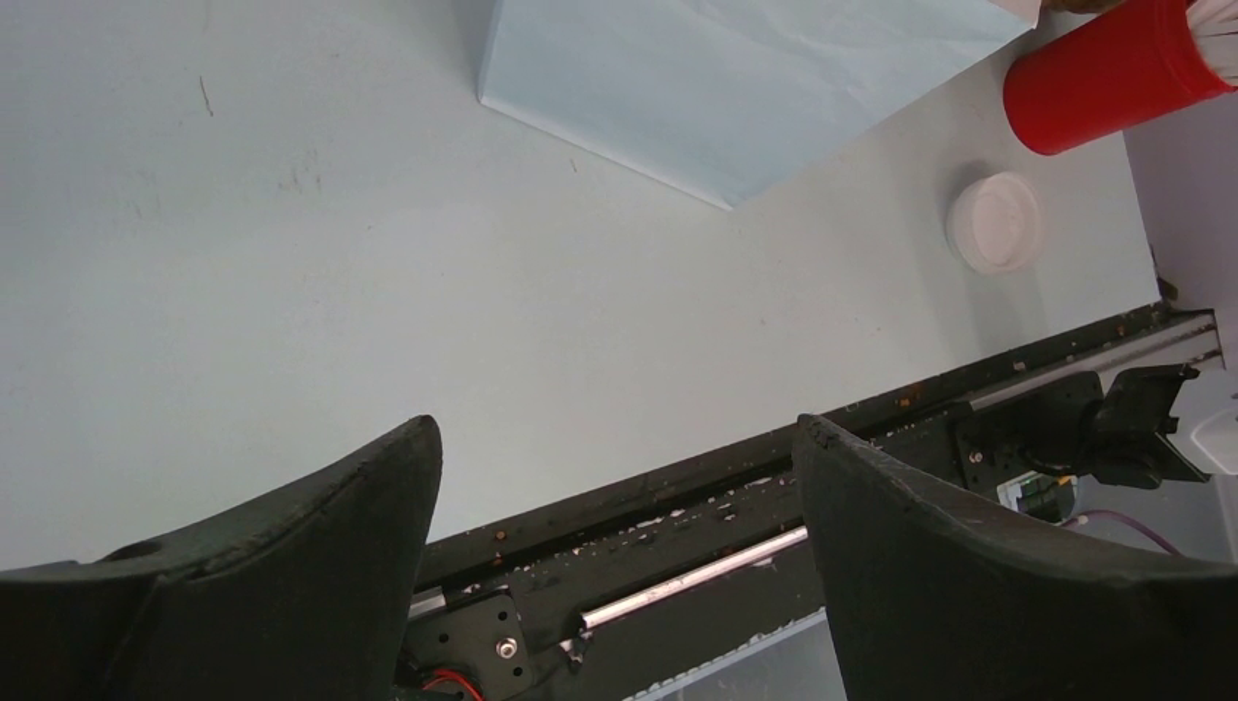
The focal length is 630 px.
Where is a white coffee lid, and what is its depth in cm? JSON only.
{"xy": [994, 227], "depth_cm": 57.7}
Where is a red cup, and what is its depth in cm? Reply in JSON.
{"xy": [1123, 72], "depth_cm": 52.8}
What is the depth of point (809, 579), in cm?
51.2
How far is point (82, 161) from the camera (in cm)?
36.9
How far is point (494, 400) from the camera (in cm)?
44.1
